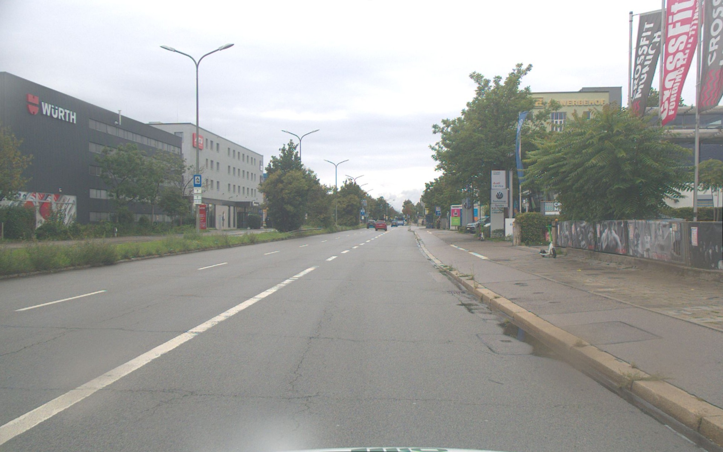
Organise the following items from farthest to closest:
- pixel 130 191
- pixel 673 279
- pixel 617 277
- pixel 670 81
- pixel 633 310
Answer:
pixel 130 191, pixel 670 81, pixel 617 277, pixel 673 279, pixel 633 310

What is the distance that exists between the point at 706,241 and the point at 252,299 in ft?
32.8

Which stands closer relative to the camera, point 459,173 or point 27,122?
point 459,173

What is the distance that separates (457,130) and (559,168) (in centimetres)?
2369

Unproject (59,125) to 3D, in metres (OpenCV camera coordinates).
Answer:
(-27.56, -8.21, 54.48)

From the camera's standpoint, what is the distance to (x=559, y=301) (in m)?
11.7

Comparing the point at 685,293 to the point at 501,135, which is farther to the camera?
the point at 501,135

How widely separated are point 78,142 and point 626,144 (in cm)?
5351

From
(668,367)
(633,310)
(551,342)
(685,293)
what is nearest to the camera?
(668,367)

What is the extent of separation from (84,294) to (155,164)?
2323 inches

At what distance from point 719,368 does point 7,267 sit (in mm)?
15359

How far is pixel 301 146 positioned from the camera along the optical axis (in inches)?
2506

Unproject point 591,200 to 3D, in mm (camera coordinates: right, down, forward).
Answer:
(7664, -693, 20778)

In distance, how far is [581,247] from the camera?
21.8 meters

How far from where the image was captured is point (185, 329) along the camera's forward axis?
948 cm

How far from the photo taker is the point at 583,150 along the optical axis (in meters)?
20.4

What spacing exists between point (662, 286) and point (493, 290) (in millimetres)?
3624

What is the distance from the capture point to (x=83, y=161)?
192ft

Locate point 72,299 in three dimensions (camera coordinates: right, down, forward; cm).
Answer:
(-629, 157, 1295)

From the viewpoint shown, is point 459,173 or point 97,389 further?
point 459,173

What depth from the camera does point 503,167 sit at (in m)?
42.5

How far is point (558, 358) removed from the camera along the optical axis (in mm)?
7522

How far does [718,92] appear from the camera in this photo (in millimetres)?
15432
